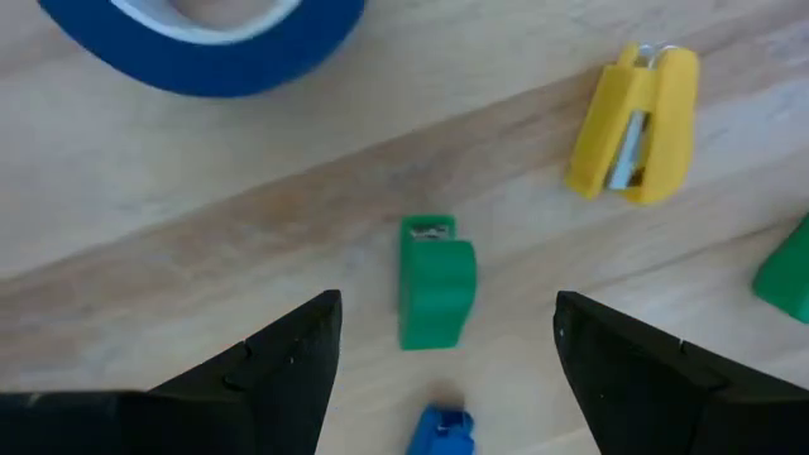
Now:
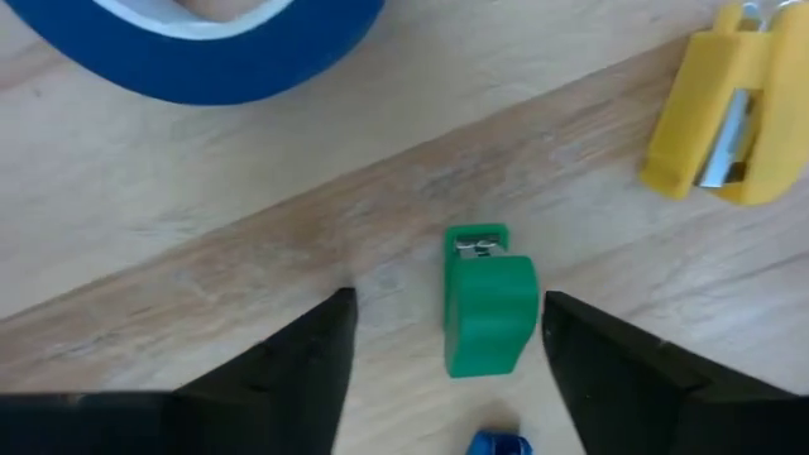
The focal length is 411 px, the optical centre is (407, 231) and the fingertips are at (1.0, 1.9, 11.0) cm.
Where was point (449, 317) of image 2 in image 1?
[402, 294]
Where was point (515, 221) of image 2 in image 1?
[460, 213]
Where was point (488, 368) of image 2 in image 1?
[435, 341]
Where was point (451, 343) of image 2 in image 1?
[404, 317]
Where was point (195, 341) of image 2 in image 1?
[169, 315]
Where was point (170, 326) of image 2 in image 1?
[145, 300]
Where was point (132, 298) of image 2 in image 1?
[109, 273]
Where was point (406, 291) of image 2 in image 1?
[366, 271]
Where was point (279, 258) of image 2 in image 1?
[252, 239]
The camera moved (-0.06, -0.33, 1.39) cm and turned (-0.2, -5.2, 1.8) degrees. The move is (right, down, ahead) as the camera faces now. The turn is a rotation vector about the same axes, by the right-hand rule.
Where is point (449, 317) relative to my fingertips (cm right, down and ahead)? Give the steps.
In image 1: (402, 294)
Lens distortion: small
Corrected for the turn = (402, 294) rotated by (0.2, 5.2, -1.8) degrees = (441, 292)
Disparity in y = 292 - 317 = -25 px
Pixels from centre = 292 - 231 = 61 px
Depth = (focal length × move down - pixels from centre × move ahead) / disparity = (411 × (-0.33) - 61 × 1.39) / (-25) = (-135.63 - 84.79) / (-25) = -220.42 / (-25) = 8.8 cm
Right of the camera = (x - centre x) × depth / focal length = (449 - 407) × 8.8 / 411 = 0.9 cm
Down from the camera = (y - centre y) × depth / focal length = (317 - 231) × 8.8 / 411 = 1.8 cm
From the fingertips = (right, down, depth) - fingertips = (0.9, 1.8, 8.8) - (1.0, 1.9, 11.0) = (-0.1, -0.1, -2.2) cm
Between the fingers? yes
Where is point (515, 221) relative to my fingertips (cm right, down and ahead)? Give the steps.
In image 1: (460, 213)
Lens distortion: small
Corrected for the turn = (460, 213) rotated by (0.2, 5.2, -1.8) degrees = (498, 209)
Disparity in x = 498 - 515 = -17 px
Pixels from centre = 498 - 407 = 91 px
Depth = (focal length × move right - pixels from centre × move ahead) / disparity = (411 × (-0.06) - 91 × 1.39) / (-17) = (-24.66 - 126.49) / (-17) = -151.15 / (-17) = 8.9 cm
Right of the camera = (x - centre x) × depth / focal length = (515 - 407) × 8.9 / 411 = 2.3 cm
Down from the camera = (y - centre y) × depth / focal length = (221 - 231) × 8.9 / 411 = -0.2 cm
From the fingertips = (right, down, depth) - fingertips = (2.3, -0.2, 8.9) - (1.0, 1.9, 11.0) = (1.3, -2.1, -2.1) cm
Between the fingers? no
